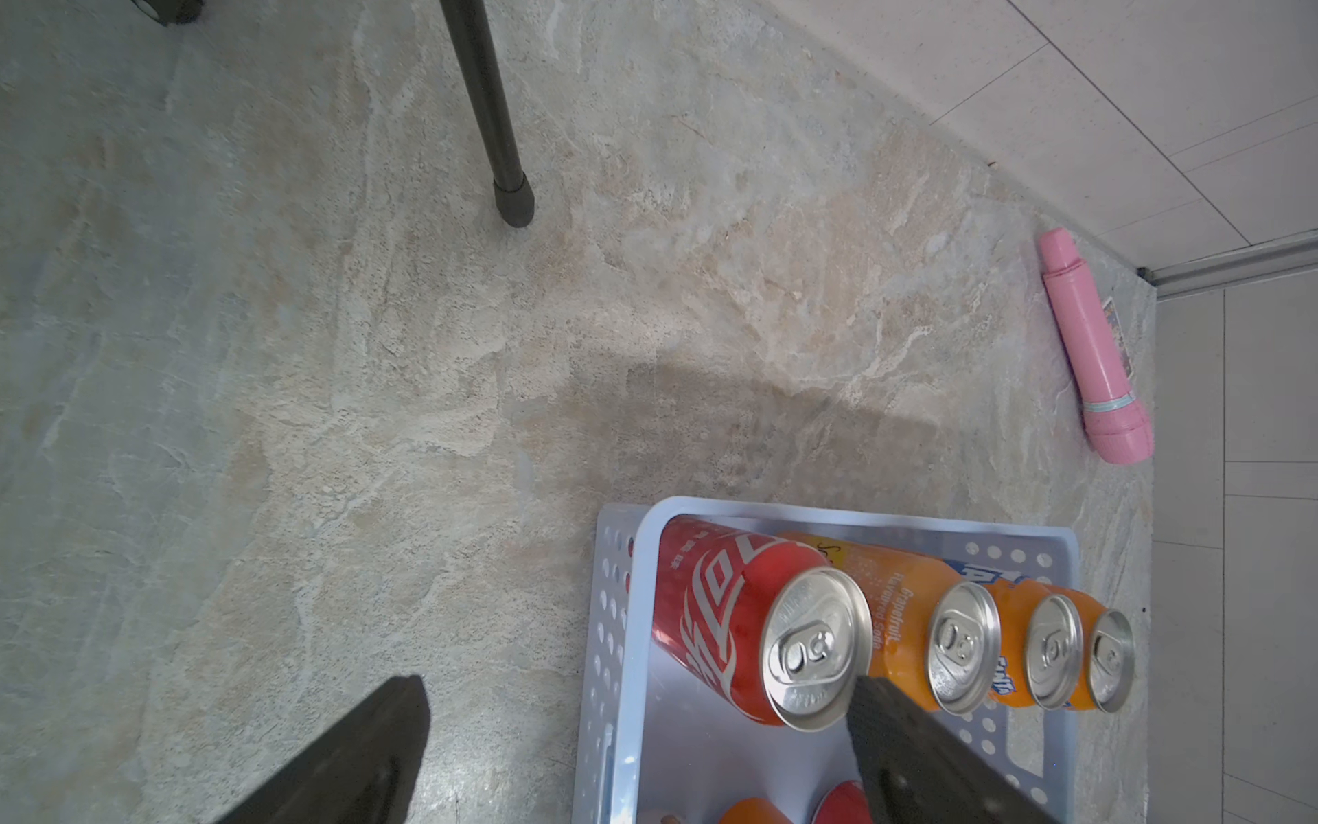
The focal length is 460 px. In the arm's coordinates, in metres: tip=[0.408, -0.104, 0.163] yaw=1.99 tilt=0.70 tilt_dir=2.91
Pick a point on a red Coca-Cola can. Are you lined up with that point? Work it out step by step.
Red Coca-Cola can: pixel (762, 619)
Going straight down, the gripper lands at: (503, 563)
Offset right in the picture ~ 0.063 m
Offset up in the picture ~ -0.004 m
Picture right, in the arm's axes = (cos(yaw), sin(yaw)) = (cos(1.99), sin(1.99)) = (-0.407, 0.913)
Picture up, in the arm's axes = (-sin(yaw), cos(yaw)) = (-0.913, -0.407)
Move = offset right * picture right + offset up * picture up = 0.063 * (-0.407, 0.913) + (-0.004) * (-0.913, -0.407) = (-0.022, 0.059) m
New position = tip + move = (0.408, -0.104) + (-0.022, 0.059) = (0.386, -0.045) m
Length of the move = sqrt((-0.022)**2 + 0.059**2) = 0.063 m
Lined up (within 0.02 m)? 0.063 >= 0.02, so no
